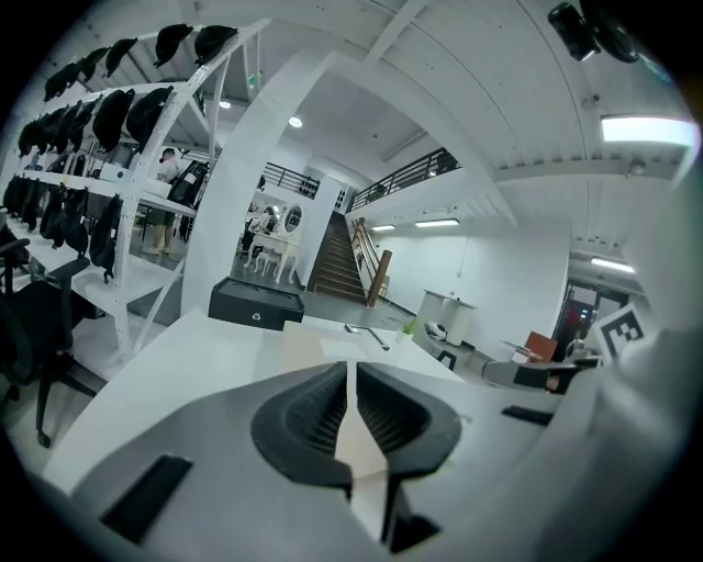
<question>What's the camera depth reading for the spot at 388,222? (in metres) No need to be exact.</question>
<answer>5.0</answer>
<question>What's the camera depth reading for the spot at 280,248? (in metres) No need to be exact.</question>
<answer>2.7</answer>
<question>What's the camera depth reading for the spot at 263,164? (in metres) No need to be exact.</question>
<answer>0.9</answer>
